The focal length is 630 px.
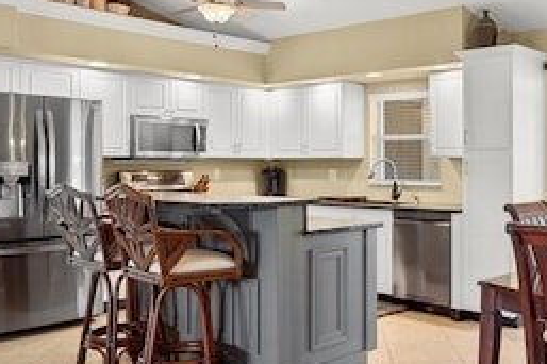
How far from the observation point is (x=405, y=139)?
6.03 metres

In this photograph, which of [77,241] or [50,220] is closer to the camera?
[77,241]

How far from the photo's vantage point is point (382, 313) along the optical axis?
530 cm

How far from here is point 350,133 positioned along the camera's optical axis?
6218 millimetres

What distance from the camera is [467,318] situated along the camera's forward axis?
494cm

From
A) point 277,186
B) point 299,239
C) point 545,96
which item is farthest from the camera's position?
point 277,186

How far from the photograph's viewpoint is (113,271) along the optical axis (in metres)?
3.89

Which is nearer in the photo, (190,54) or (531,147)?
(531,147)

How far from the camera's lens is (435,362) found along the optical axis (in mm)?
3935

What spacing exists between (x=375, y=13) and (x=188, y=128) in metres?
2.14

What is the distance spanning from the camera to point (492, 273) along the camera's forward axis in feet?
15.5

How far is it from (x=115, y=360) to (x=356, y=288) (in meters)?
1.36

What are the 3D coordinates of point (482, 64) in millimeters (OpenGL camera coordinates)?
(1645, 926, -4723)

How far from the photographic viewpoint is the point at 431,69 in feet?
17.1

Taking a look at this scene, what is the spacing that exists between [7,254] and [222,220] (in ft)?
6.91

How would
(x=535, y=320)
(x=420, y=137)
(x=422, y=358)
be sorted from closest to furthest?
(x=535, y=320)
(x=422, y=358)
(x=420, y=137)

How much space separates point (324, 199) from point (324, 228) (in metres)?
2.71

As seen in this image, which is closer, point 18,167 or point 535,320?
point 535,320

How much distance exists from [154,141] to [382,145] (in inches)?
84.3

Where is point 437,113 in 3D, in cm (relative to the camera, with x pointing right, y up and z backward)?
(145, 60, -538)

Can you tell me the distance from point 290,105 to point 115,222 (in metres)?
3.51

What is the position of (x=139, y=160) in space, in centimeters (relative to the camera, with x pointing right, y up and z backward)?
(-120, 21, -646)

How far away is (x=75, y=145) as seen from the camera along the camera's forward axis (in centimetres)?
541
